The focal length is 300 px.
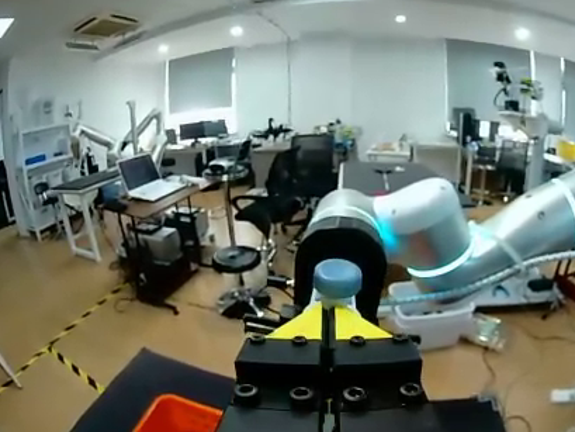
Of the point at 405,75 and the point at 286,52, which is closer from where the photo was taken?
the point at 405,75

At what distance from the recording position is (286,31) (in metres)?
4.026

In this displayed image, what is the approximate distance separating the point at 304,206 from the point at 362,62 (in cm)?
312.0

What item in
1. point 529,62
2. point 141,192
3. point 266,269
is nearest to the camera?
point 141,192

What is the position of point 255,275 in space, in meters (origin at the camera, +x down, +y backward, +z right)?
(0.456, -2.272, -0.254)

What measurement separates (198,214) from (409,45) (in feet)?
13.243

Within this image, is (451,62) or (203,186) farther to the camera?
(451,62)

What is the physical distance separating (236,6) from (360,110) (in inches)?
100.32

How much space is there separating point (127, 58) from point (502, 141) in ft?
21.218

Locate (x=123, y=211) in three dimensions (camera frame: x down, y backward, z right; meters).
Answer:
(-0.012, -1.586, -0.983)

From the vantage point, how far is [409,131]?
4.374 m

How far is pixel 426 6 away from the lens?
8.298 ft

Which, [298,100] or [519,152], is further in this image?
[298,100]

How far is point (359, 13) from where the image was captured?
3.088 meters

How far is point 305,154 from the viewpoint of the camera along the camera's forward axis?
9.491 ft

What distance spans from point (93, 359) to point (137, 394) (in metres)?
1.405

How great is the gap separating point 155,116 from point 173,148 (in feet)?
7.448

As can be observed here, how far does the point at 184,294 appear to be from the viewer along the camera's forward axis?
2073 mm

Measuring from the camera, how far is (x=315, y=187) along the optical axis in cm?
278.1

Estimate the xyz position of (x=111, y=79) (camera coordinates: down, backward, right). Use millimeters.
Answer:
(-2339, -4278, -3247)

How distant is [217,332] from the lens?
169.5cm

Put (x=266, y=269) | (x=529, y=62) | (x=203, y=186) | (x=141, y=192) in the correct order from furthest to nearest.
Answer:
(x=529, y=62)
(x=266, y=269)
(x=203, y=186)
(x=141, y=192)

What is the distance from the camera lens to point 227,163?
228.4 cm
